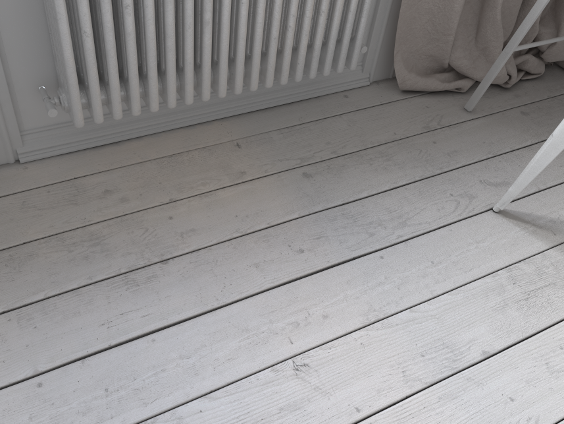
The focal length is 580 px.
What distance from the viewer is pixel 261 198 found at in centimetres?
152

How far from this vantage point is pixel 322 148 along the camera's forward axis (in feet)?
5.56

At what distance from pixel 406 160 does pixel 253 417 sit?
911 mm

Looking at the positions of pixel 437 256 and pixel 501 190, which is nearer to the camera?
pixel 437 256

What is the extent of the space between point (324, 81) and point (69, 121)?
0.80m

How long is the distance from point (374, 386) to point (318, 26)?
942mm

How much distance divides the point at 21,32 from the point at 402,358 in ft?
3.65

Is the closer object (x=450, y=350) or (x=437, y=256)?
(x=450, y=350)

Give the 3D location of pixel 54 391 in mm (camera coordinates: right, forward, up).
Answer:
(-425, 1083, -335)

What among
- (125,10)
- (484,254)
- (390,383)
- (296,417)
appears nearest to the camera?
(296,417)

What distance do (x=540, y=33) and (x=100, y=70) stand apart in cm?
147

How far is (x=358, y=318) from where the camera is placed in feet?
4.20

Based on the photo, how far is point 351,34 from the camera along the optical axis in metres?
1.70

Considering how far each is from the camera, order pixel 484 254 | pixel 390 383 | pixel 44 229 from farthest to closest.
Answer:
1. pixel 484 254
2. pixel 44 229
3. pixel 390 383

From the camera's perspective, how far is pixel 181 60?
148cm

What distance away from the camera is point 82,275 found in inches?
50.3

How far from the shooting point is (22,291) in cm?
123

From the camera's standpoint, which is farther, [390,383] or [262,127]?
[262,127]

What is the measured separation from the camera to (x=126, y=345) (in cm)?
117

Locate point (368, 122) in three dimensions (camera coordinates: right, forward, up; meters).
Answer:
(0.27, 1.81, 0.28)

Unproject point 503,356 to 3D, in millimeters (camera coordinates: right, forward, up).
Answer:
(474, 1254, -309)

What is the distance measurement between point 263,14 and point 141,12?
0.99 ft

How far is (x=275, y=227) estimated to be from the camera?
145 cm
